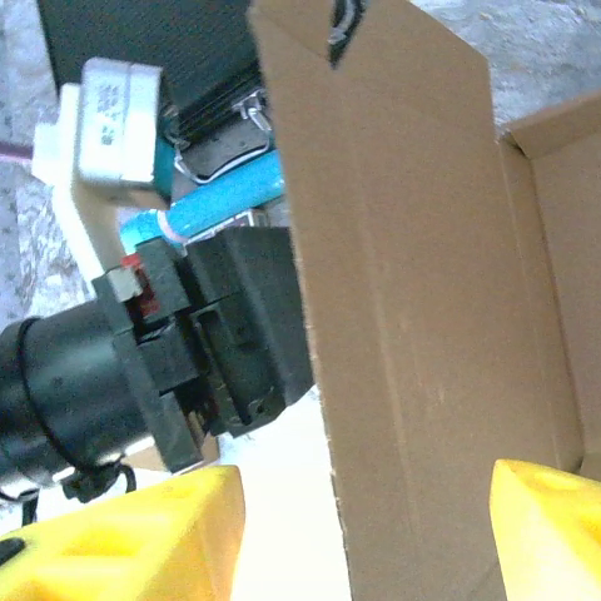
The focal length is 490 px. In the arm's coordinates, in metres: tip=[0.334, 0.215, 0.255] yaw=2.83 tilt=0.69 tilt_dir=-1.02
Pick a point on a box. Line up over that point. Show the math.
Box: at (570, 328)
Going straight down, the gripper lands at: (573, 351)
Gap right in the image ≈ -0.002 m
Gap up in the image ≈ 0.014 m
Image right, in the arm's axes = (cos(yaw), sin(yaw)) = (cos(2.83), sin(2.83)) = (-0.952, 0.307)
Image up, in the arm's axes = (-sin(yaw), cos(yaw)) = (-0.307, -0.952)
Move = gap right · image right + gap up · image up = -0.002 · (-0.952, 0.307) + 0.014 · (-0.307, -0.952) = (-0.002, -0.014) m
New position = tip + move = (0.334, 0.215) + (-0.002, -0.014) = (0.332, 0.201) m
Length of the move = √((-0.002)² + (-0.014)²) = 0.014 m
Already lined up (within 0.02 m)? 0.014 < 0.02, so yes
